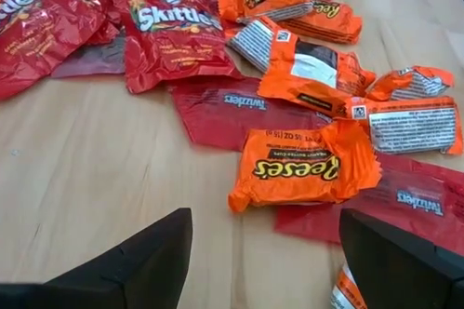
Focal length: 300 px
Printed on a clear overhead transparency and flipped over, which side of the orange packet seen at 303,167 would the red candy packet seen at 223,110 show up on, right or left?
right
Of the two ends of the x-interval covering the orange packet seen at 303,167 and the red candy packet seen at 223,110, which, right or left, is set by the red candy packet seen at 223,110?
left
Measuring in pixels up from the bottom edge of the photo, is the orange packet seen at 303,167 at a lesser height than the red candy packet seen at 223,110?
yes
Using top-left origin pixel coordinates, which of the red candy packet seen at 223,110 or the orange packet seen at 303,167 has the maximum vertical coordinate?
the orange packet
